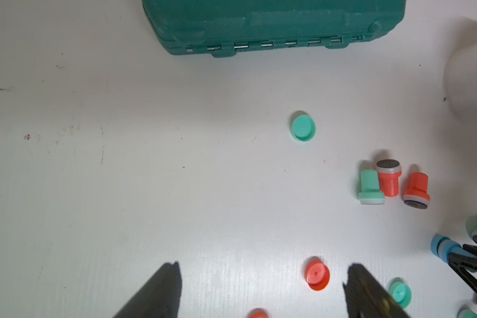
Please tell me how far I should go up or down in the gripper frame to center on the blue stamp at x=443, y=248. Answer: down: 14.8 centimeters
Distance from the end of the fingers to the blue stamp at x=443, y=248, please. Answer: 29.3 centimeters
